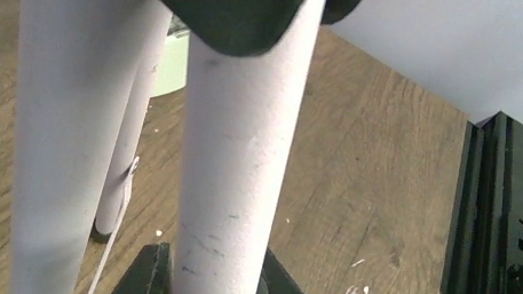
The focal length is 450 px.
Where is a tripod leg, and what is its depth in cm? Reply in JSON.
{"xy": [242, 109], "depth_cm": 5.4}
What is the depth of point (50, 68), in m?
0.07
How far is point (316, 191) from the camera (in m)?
0.43
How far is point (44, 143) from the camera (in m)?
0.07
